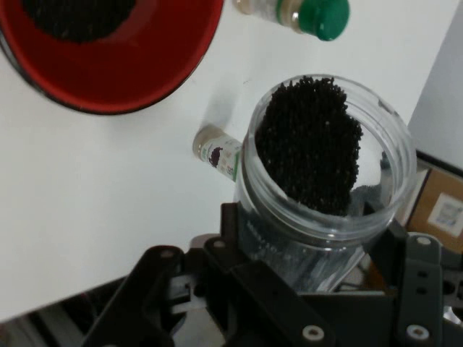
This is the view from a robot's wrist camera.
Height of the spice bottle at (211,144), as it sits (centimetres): 5.7
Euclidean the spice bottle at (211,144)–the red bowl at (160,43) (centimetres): 13.1
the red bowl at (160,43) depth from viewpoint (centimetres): 32.1
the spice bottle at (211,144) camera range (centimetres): 42.8
